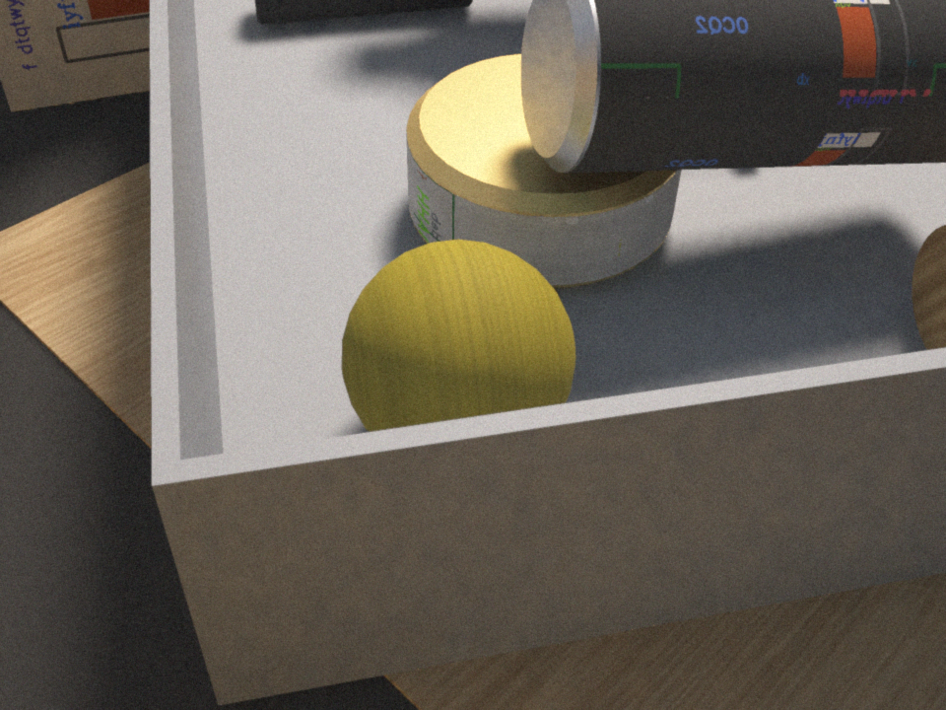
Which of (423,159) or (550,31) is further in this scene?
(423,159)

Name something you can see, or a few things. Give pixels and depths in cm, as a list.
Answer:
- can (518,190): 30.4 cm

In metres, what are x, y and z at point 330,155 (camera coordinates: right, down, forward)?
(-0.049, -0.069, 0.376)

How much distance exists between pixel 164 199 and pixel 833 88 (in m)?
0.17

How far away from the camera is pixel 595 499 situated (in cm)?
21.1

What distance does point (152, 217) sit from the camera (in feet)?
0.77

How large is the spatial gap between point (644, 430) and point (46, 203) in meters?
0.24

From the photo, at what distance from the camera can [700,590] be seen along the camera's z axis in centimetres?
24.3

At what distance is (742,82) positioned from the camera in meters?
0.28

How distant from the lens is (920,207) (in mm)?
360

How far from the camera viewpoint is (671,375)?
11.93 inches

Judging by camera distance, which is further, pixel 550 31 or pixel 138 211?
pixel 138 211

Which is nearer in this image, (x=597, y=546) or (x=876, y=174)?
(x=597, y=546)

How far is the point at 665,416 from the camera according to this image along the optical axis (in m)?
0.20

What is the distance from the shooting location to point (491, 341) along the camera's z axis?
0.24 m

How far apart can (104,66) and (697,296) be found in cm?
23.1

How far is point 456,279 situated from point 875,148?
13.5 centimetres

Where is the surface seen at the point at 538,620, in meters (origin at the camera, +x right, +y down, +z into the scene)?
(0.014, 0.058, 0.238)
